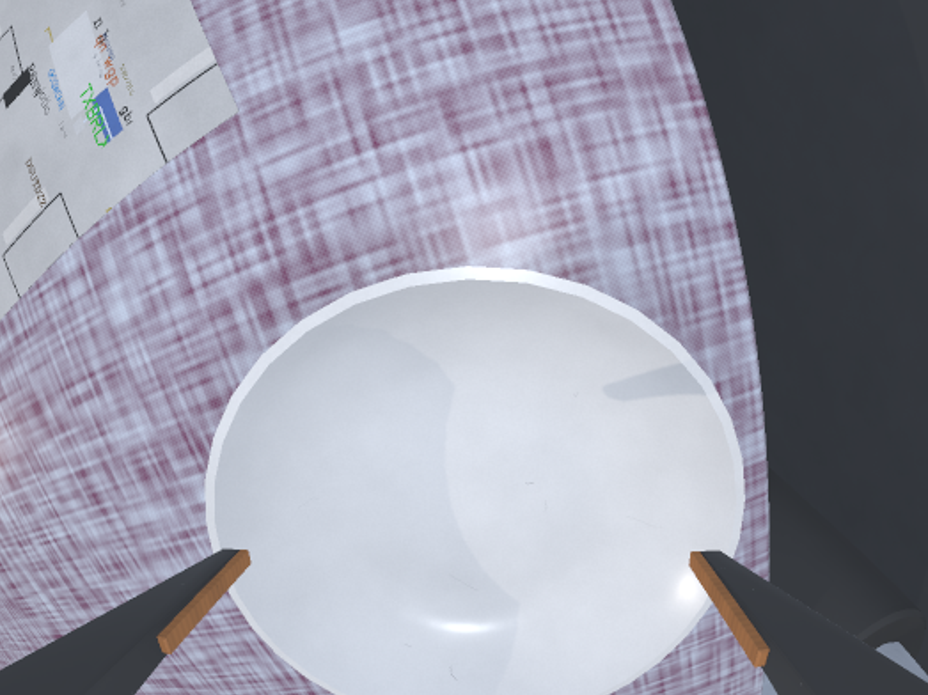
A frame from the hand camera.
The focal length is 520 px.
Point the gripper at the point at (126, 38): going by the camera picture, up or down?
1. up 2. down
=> 1
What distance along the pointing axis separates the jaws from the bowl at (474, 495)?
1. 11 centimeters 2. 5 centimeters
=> 2
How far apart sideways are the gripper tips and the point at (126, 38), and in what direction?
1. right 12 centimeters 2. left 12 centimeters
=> 2
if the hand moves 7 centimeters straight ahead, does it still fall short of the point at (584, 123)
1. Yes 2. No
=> 2
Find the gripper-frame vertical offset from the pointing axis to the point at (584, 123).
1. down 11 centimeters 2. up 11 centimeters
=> 2
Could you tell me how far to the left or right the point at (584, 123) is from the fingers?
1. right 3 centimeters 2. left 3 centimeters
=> 1
